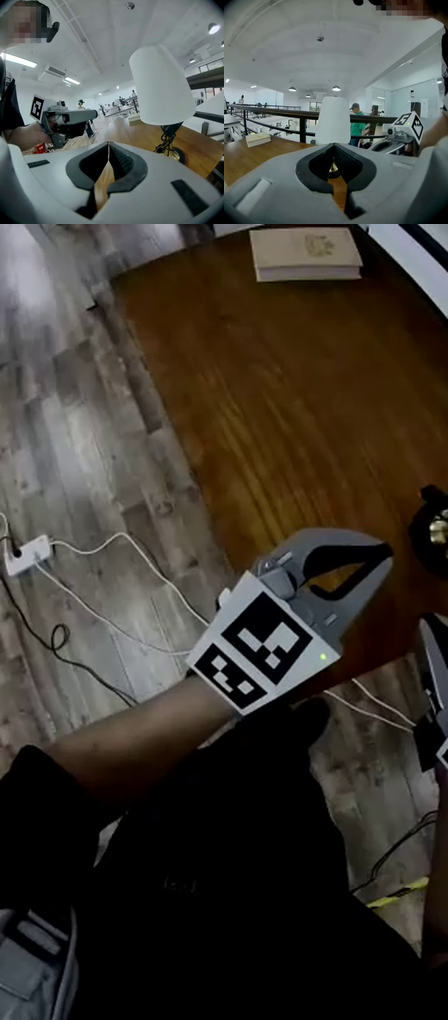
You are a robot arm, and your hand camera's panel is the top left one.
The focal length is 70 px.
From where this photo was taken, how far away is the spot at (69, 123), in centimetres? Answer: It's 14.7cm away.
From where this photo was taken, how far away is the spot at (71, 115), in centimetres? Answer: It's 14.5cm away.
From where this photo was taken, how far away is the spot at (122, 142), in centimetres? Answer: It's 46.0cm away.
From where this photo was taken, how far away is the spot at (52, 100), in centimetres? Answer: It's 15.1cm away.
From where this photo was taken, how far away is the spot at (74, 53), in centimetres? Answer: It's 188.0cm away.
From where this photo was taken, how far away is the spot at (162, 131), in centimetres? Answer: It's 37.7cm away.
